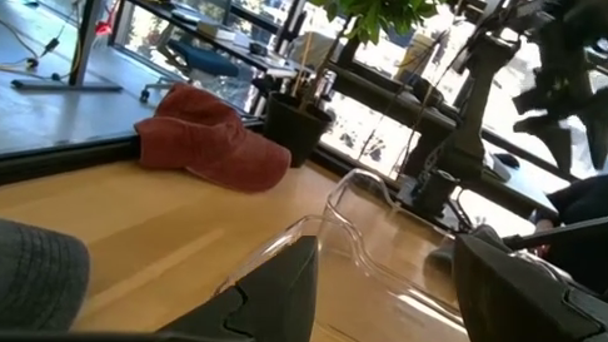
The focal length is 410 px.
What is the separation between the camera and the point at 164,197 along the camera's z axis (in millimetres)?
465

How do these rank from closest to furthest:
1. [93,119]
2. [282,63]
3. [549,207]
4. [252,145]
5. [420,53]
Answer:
[252,145]
[549,207]
[420,53]
[282,63]
[93,119]

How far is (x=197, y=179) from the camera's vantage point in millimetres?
534

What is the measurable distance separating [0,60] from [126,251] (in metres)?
3.423

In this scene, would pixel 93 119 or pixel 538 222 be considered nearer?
pixel 538 222

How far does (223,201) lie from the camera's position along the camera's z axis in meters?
0.510

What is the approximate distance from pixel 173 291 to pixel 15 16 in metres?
4.444

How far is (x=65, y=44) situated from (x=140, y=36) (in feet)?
2.271

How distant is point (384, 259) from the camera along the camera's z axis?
0.546m

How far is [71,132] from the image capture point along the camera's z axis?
8.737ft

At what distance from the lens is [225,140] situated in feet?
1.807

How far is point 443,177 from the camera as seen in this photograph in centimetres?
72.8

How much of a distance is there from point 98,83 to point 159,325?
3704 millimetres

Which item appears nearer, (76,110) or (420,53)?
(420,53)

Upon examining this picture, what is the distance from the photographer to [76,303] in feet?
0.883

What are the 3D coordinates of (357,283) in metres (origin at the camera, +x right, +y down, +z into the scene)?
(0.062, 0.131, 0.463)

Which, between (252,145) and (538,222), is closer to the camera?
(252,145)

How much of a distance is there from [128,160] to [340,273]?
0.287 metres

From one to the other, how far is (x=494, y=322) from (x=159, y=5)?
9.539 feet

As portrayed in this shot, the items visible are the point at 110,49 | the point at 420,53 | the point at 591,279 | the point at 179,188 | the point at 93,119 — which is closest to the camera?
the point at 179,188

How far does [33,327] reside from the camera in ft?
0.794

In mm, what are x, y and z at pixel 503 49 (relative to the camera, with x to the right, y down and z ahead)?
(392, -239, 769)

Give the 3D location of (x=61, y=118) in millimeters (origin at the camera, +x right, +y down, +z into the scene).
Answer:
(-1572, -340, 2792)
